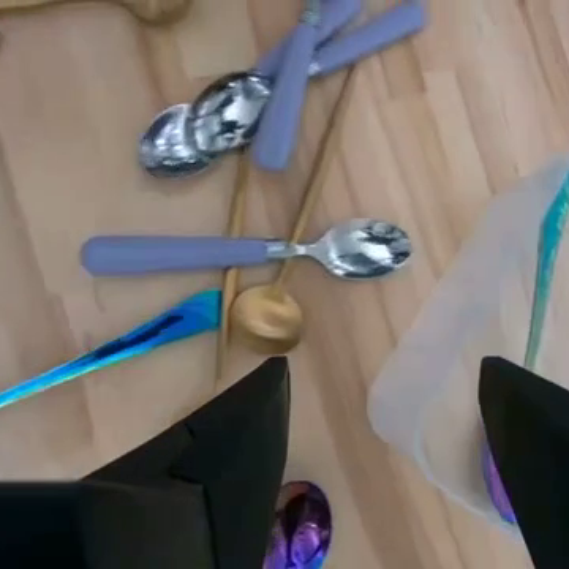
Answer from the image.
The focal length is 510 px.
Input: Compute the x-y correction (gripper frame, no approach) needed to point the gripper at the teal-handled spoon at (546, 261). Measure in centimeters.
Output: 11.8 to the right, 4.6 down
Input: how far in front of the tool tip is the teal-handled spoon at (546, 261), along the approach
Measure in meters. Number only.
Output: 0.221
